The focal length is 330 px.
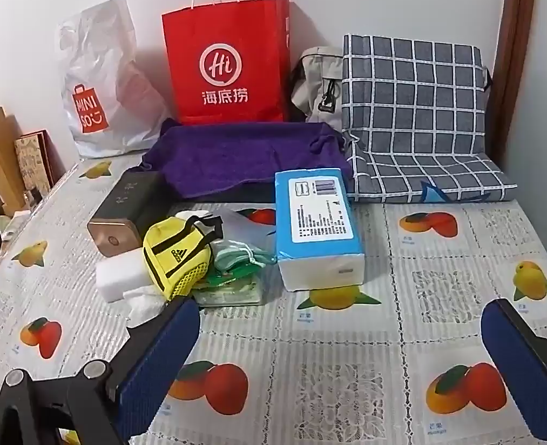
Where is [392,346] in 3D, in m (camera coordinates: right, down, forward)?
(0.111, 0.123, 0.293)

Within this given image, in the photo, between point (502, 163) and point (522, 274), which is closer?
point (522, 274)

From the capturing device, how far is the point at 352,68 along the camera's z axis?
48.9cm

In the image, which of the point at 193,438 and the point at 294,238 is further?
the point at 294,238

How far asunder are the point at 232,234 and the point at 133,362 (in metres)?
0.369

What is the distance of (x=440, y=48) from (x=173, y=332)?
1.959ft

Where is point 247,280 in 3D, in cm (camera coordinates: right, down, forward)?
(-2.8, 6.0, 34.2)

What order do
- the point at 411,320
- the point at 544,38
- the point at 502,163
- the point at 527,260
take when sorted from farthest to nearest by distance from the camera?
1. the point at 502,163
2. the point at 544,38
3. the point at 527,260
4. the point at 411,320

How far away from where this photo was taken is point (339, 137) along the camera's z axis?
556mm

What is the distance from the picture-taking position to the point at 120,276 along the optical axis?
0.363m

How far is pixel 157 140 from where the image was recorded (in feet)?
2.160

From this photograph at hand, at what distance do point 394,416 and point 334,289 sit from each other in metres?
0.158

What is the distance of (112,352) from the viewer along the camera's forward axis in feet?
1.051

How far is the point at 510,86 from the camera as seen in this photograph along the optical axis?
1.797 feet

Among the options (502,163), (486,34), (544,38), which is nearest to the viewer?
(544,38)

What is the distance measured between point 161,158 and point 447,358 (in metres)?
0.559

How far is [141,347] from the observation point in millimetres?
78

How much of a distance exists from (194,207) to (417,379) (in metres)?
0.382

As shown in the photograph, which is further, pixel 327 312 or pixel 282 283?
pixel 282 283

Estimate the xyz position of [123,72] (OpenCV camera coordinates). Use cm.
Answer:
(-30.2, -27.5, 54.6)

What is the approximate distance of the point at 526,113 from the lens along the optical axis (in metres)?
0.524

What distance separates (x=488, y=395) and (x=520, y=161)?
1.881ft

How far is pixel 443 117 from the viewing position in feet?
1.656
